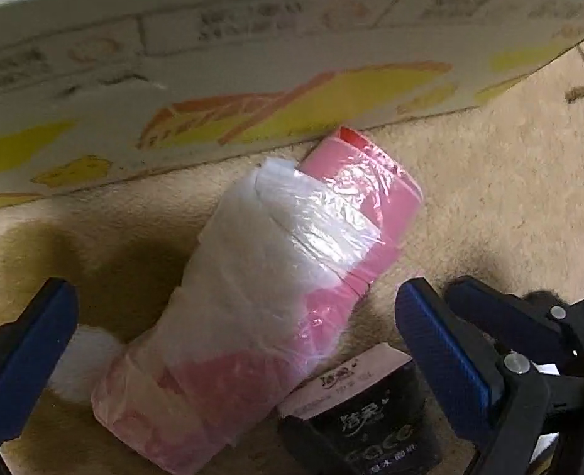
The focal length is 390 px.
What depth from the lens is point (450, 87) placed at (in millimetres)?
123

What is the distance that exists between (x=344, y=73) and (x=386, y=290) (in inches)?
3.66

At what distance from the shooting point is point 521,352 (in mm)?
125

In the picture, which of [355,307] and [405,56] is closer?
[405,56]

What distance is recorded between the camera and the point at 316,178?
129 millimetres

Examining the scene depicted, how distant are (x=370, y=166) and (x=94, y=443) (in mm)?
143

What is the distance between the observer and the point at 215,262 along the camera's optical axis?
0.117 m

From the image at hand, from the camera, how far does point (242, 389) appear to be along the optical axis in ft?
0.380

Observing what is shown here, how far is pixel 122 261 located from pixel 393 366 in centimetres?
10.1

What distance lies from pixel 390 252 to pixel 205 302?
0.065 m

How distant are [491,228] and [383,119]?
78mm

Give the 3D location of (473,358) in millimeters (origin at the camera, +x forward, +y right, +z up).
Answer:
(79, 42, -29)

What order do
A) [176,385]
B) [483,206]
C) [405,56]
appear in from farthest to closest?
[483,206]
[176,385]
[405,56]

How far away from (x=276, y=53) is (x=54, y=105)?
0.140 ft

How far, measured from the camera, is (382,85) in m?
0.101

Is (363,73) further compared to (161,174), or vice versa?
(161,174)

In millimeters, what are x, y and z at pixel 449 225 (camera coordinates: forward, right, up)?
(163, 70, 3)

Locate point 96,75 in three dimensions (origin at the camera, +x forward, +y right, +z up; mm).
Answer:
(53, -31, 26)

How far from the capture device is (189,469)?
0.116 metres

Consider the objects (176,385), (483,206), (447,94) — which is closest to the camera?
(176,385)

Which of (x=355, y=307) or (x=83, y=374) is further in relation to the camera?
(x=355, y=307)

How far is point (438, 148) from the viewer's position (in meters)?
0.167

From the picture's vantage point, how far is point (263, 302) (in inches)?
4.52
